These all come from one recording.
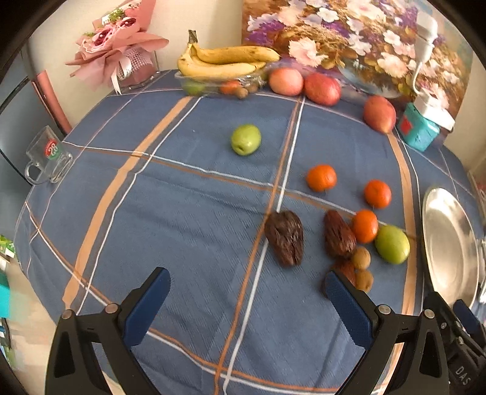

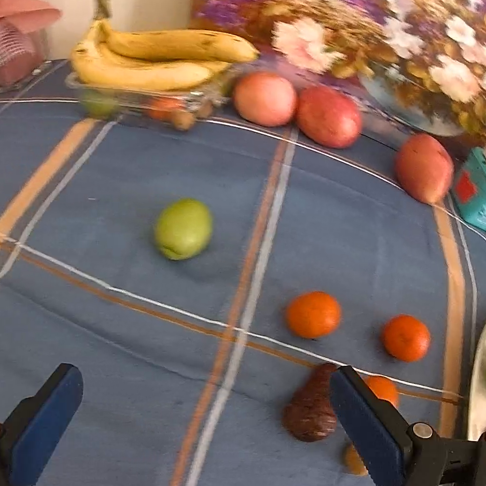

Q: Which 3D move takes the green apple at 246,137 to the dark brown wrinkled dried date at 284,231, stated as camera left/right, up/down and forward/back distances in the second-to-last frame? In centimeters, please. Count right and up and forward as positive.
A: [3.4, -11.4, -5.8]
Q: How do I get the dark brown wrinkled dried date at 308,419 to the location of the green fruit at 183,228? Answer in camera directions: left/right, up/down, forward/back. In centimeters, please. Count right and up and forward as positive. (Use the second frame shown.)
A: [-7.9, 12.2, 4.6]
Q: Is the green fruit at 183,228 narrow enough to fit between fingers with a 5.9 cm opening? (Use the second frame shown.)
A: Yes
